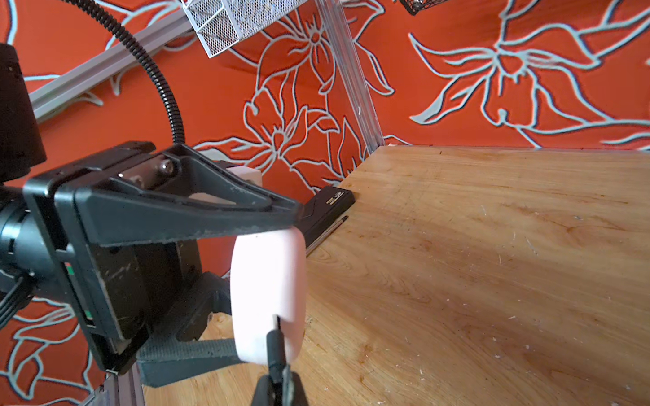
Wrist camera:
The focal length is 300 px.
Find the depth of pixel (252,15). [cm]
Answer:
roughly 47.4 centimeters
i need the depth for pixel (374,88)
[cm]
Answer:
roughly 77.0 centimeters
Could you estimate how far pixel (506,122) is from the camera? [cm]
Answer:
roughly 60.6 centimeters
Of pixel (173,158) and pixel (416,390), which has the smaller depth?
Answer:
pixel (173,158)
Compute the depth of pixel (375,143) in camera coordinates. [cm]
Answer:
roughly 84.1 centimeters
Estimate the distance between the camera and pixel (561,236). [cm]
Answer:
roughly 41.7 centimeters
Please determine how far apart pixel (252,15) and pixel (506,122) are. [cm]
Answer:
roughly 47.7 centimeters
